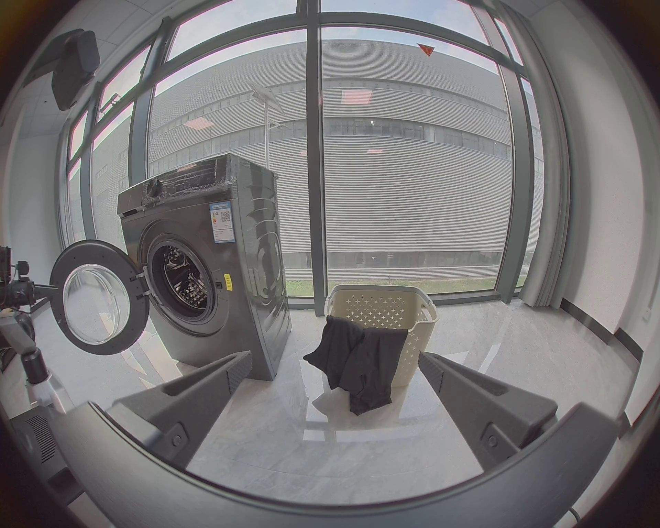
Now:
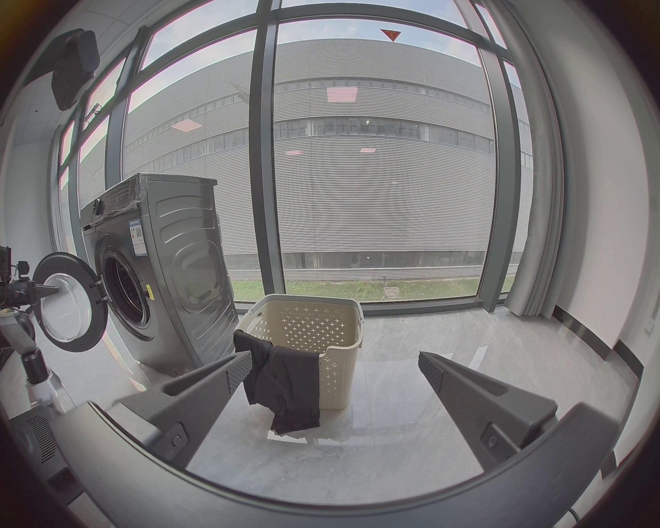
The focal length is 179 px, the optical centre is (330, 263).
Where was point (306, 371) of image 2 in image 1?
[394, 347]
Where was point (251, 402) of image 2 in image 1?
[332, 386]
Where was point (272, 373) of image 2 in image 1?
[365, 352]
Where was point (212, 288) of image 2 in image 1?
[275, 282]
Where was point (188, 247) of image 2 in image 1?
[262, 237]
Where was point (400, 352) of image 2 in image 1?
[441, 336]
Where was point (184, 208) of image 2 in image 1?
[259, 198]
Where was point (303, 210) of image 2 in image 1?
[351, 209]
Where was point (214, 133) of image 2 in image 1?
[260, 129]
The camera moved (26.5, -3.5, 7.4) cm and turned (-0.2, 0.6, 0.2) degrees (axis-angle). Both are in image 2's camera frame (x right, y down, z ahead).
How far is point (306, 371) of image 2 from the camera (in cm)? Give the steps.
Match in image 1: (394, 347)
Lens distortion: too large to triangulate
Estimated depth: about 44.2 cm
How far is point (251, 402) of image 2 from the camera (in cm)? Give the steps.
Match in image 1: (332, 386)
Lens distortion: too large to triangulate
Estimated depth: about 46.3 cm
